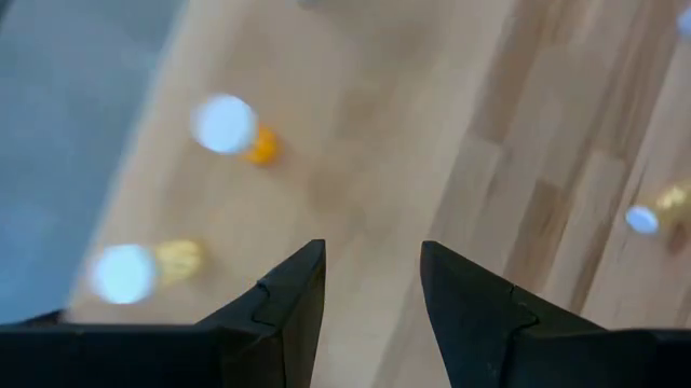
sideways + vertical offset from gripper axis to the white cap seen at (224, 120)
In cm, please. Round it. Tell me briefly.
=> Approximately 7 cm to the left and 3 cm up.
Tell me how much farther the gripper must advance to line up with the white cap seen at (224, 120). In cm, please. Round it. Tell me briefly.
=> Roughly 6 cm ahead of the tips.
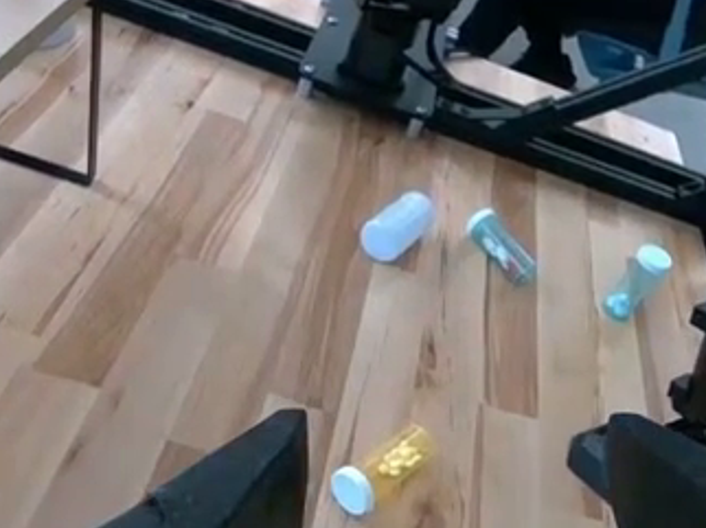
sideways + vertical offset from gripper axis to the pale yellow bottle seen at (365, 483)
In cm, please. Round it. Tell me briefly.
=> Approximately 3 cm to the left and 15 cm down.
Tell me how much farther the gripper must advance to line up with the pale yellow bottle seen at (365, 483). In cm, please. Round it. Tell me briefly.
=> Roughly 23 cm ahead of the tips.
